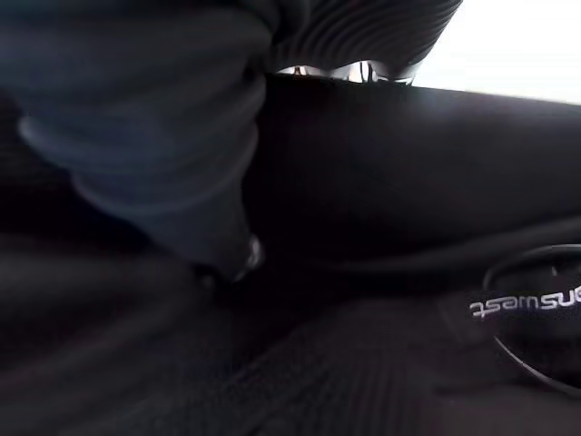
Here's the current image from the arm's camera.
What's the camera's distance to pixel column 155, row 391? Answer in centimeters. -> 8 cm.
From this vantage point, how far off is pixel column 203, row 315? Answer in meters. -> 0.10 m.
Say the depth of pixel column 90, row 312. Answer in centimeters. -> 8 cm.
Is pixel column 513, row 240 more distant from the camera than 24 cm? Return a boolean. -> False
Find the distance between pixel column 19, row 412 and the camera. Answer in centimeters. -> 9 cm.
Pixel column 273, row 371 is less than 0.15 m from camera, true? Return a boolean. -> True
